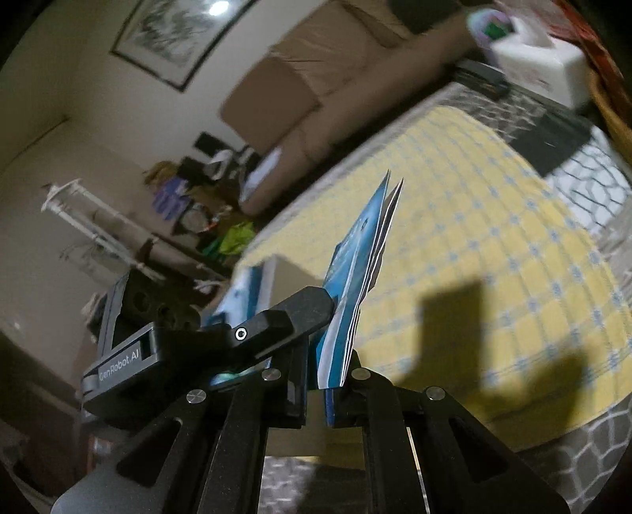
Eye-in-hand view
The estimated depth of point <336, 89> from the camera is 1125 mm.
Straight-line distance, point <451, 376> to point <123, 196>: 2320 mm.
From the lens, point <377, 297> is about 307 mm away.
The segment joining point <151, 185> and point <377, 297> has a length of 2192 mm.
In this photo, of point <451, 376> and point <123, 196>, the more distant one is point <123, 196>.
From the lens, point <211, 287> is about 1433 mm away.
